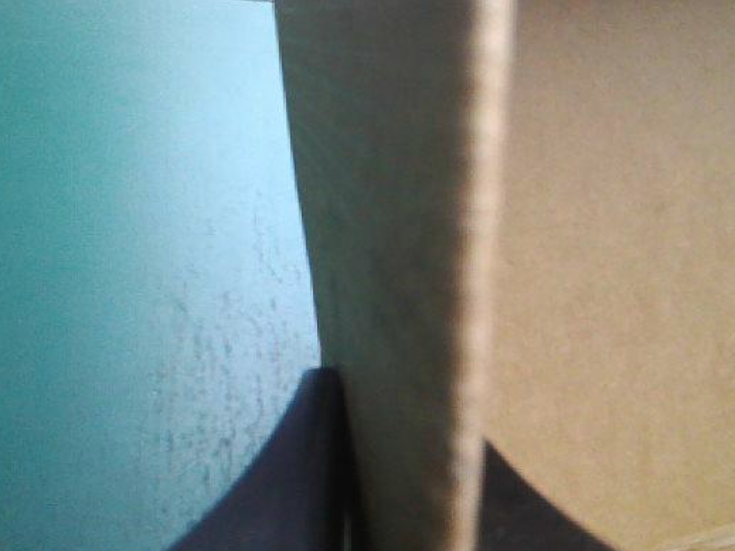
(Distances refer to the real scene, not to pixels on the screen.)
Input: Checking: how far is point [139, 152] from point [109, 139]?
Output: 2.1 cm
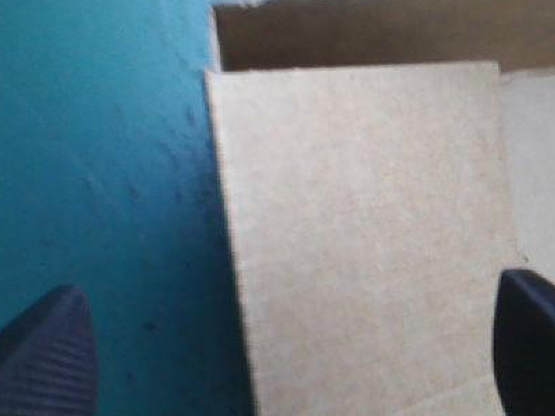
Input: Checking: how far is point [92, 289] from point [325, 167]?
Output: 13.8 cm
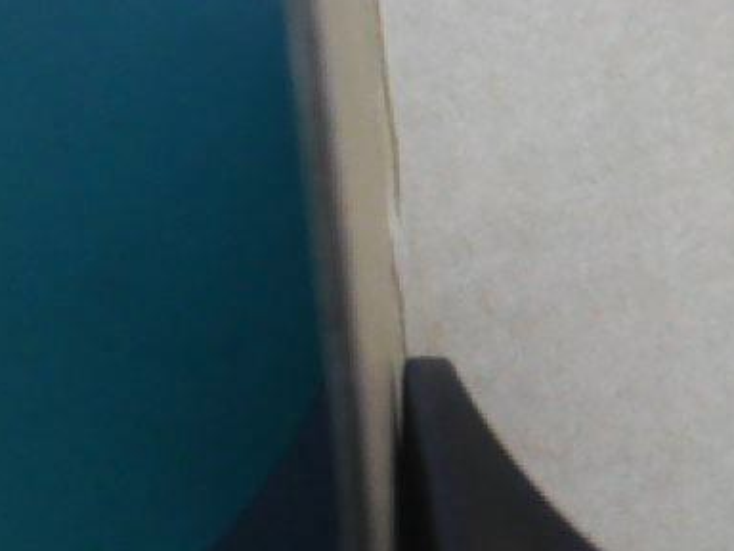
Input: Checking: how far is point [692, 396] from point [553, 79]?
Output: 8.4 cm
